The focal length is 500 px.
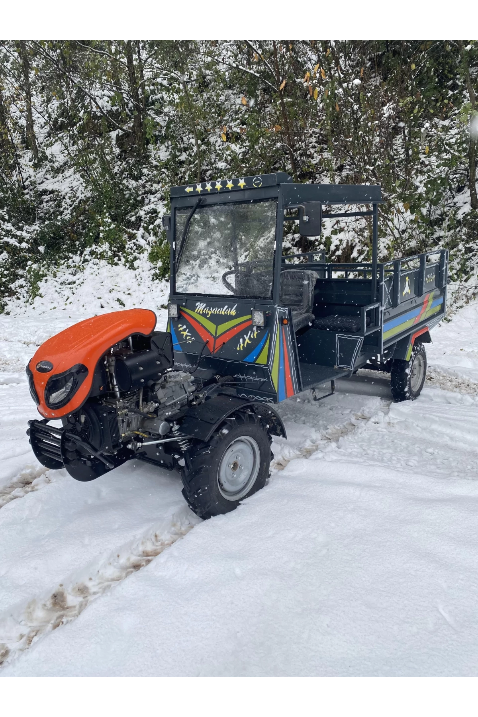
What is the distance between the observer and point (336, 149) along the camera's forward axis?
34.4ft

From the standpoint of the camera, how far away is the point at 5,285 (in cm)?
1205

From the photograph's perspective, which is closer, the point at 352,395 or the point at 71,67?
the point at 352,395

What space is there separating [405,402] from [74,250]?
10210 mm

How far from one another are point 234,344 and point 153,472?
1.18 metres

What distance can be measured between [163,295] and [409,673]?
370 inches

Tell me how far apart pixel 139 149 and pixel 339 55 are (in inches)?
225

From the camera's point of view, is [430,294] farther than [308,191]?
Yes

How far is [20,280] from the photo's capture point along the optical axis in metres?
12.3

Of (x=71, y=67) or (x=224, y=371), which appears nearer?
(x=224, y=371)

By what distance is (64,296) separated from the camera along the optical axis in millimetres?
11633

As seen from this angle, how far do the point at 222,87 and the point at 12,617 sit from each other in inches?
485

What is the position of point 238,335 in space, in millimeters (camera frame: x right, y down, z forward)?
(-5, -177, 3924)

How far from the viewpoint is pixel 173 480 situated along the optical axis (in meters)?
3.75

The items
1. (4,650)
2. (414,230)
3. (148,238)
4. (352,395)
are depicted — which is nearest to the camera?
(4,650)

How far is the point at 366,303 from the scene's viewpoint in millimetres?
5188

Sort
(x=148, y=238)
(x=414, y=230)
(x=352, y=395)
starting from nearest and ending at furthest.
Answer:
(x=352, y=395) < (x=414, y=230) < (x=148, y=238)

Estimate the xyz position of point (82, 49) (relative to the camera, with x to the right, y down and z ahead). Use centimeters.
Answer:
(-375, -743, 1197)

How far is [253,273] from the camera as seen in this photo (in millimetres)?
3842

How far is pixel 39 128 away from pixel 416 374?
1511 centimetres

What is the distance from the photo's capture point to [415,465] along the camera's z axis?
12.8 ft

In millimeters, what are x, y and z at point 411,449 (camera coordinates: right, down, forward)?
(1442, 765, 4172)

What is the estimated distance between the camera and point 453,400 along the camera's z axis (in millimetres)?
5332
